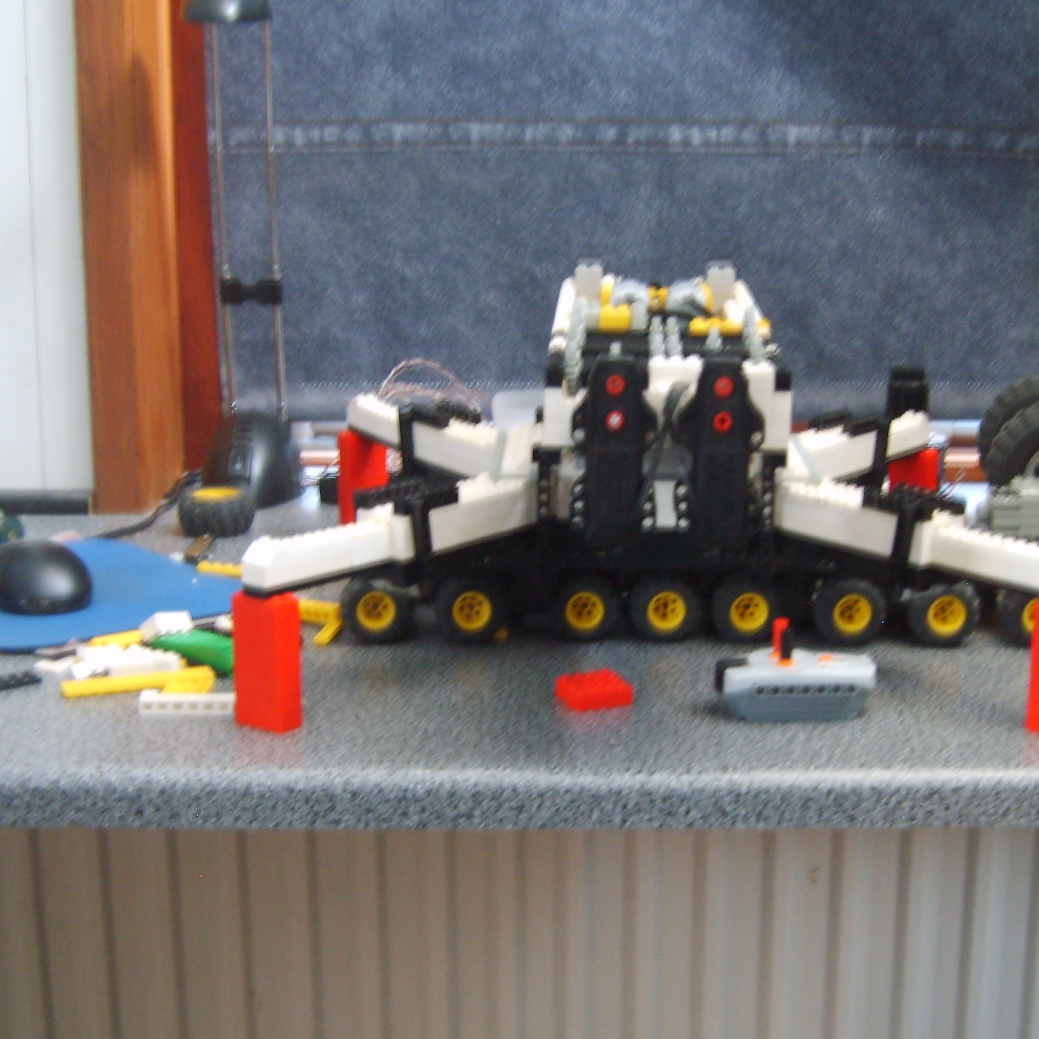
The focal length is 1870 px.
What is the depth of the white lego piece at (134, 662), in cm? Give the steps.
Endpoints: (70, 668), (183, 658)
Real size ≈ 6.3 cm
Size in pixels = √((183 - 70)² + (668 - 658)²) = 113 px
Depth = focal length × real size / size in pixels = 1870 × 6.3 / 113 = 104.3 cm
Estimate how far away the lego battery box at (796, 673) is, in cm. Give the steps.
Endpoints: (716, 668), (876, 668)
Real size ≈ 8.5 cm
Size in pixels = 876 - 716 = 160 px
Depth = focal length × real size / size in pixels = 1870 × 8.5 / 160 = 99.3 cm
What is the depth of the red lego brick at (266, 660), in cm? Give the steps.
Endpoints: (266, 596), (269, 731)
Real size ≈ 6.9 cm
Size in pixels = √((269 - 266)² + (731 - 596)²) = 135 px
Depth = focal length × real size / size in pixels = 1870 × 6.9 / 135 = 95.6 cm
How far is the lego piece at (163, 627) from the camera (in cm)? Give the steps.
Endpoints: (139, 631), (191, 617)
Real size ≈ 3.2 cm
Size in pixels = √((191 - 139)² + (631 - 617)²) = 54 px
Depth = focal length × real size / size in pixels = 1870 × 3.2 / 54 = 110.8 cm
